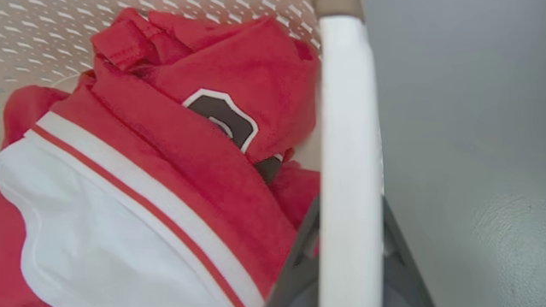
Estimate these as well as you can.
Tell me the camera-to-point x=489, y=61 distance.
around 231 mm
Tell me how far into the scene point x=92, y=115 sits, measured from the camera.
around 203 mm
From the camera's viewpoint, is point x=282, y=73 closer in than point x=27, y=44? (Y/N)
Y
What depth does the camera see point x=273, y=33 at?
around 195 mm
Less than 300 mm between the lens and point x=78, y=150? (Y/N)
Y
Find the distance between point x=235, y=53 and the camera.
around 199 mm
